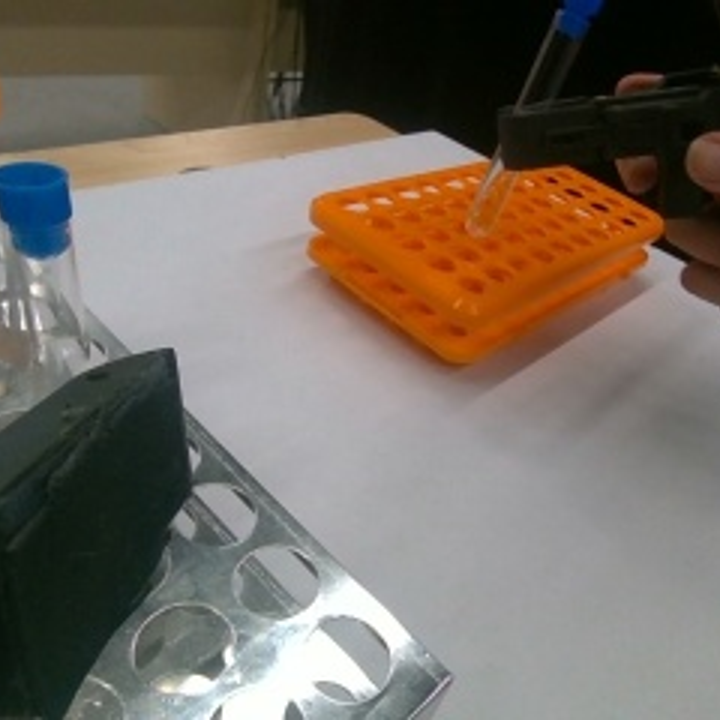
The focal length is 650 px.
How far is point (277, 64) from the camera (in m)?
1.738
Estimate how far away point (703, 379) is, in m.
0.405
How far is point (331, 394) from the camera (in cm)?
30.9
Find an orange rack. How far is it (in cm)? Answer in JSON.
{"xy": [466, 289], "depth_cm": 32.0}
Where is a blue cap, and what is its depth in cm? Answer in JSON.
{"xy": [28, 184], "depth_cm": 15.3}
